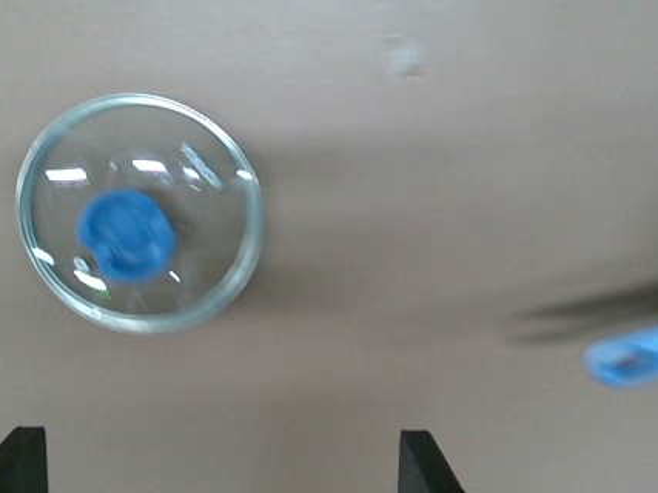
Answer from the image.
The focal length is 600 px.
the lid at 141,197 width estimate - 174 mm
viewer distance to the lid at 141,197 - 378 mm
